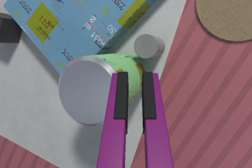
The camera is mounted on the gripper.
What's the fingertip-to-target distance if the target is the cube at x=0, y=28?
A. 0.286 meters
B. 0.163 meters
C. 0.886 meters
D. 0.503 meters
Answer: A. 0.286 meters
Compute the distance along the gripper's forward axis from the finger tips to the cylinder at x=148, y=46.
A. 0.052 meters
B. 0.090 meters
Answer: B. 0.090 meters
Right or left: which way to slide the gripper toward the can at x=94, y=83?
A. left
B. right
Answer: A. left
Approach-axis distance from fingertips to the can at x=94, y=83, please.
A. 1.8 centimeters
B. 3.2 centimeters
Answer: B. 3.2 centimeters
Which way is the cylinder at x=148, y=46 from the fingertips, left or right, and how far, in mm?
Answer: Right 15 millimeters.
